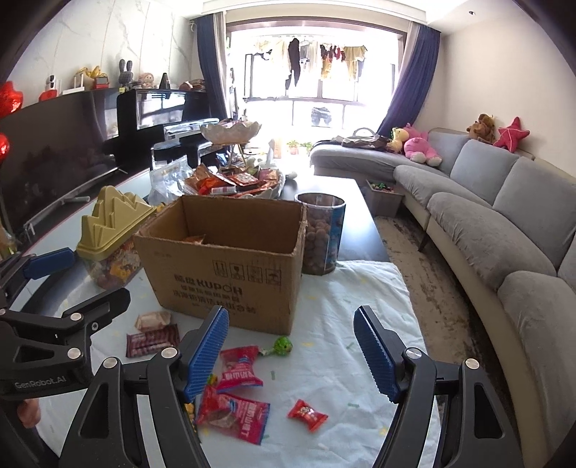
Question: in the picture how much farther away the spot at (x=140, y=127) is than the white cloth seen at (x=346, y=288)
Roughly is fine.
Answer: approximately 0.90 metres

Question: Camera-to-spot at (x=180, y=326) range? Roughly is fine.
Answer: approximately 0.31 metres

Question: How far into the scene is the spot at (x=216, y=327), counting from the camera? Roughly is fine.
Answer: approximately 0.10 metres

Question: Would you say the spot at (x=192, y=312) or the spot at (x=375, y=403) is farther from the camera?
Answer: the spot at (x=192, y=312)

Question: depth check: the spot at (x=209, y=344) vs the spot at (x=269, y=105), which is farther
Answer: the spot at (x=269, y=105)

